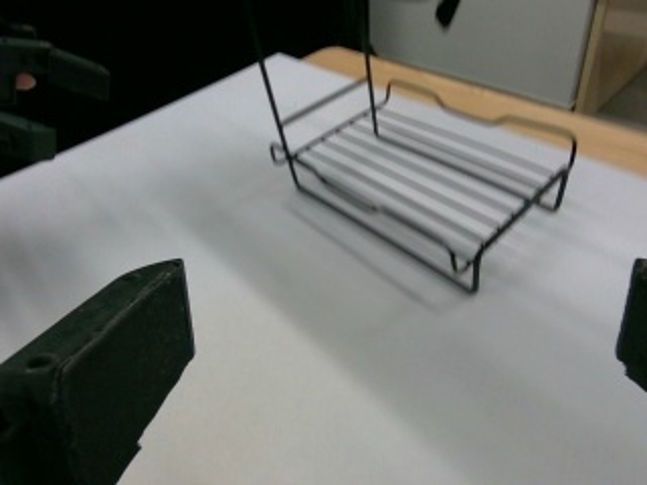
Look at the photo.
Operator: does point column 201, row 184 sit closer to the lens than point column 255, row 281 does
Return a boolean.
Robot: false
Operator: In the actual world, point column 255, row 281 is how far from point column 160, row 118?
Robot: About 336 mm apart.
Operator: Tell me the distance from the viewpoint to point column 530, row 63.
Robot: The camera is 1367 mm from point column 530, row 63.
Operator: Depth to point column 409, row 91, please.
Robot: 540 mm or so.
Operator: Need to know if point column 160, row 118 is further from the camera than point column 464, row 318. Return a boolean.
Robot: true
